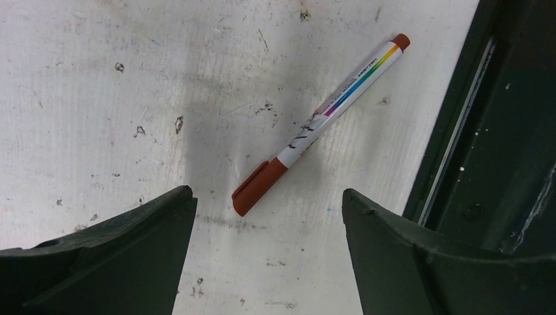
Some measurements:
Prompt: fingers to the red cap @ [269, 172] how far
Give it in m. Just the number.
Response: 0.026

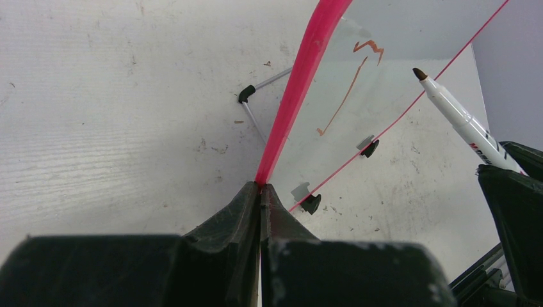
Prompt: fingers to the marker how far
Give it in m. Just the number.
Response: 0.106

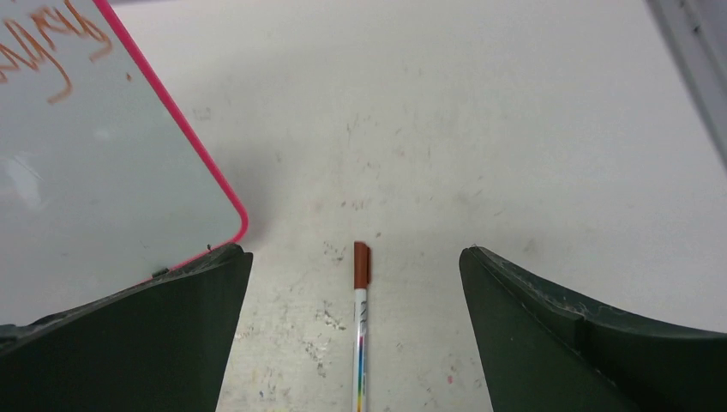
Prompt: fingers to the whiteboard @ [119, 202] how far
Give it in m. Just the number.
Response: 0.227

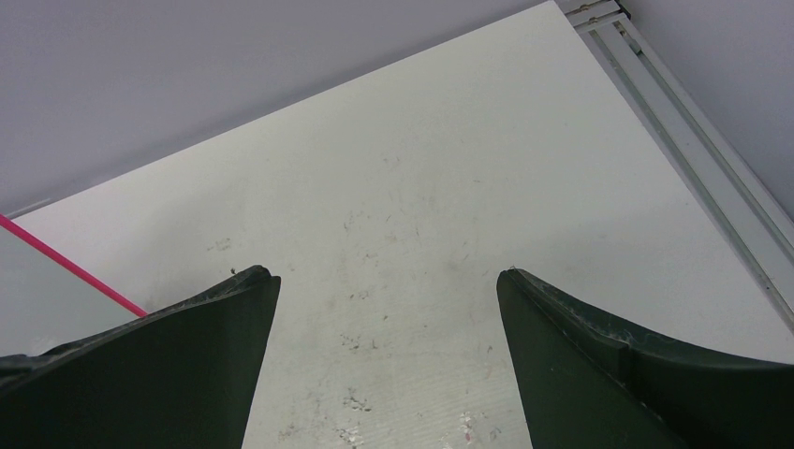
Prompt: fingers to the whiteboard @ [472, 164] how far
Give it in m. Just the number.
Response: 0.340

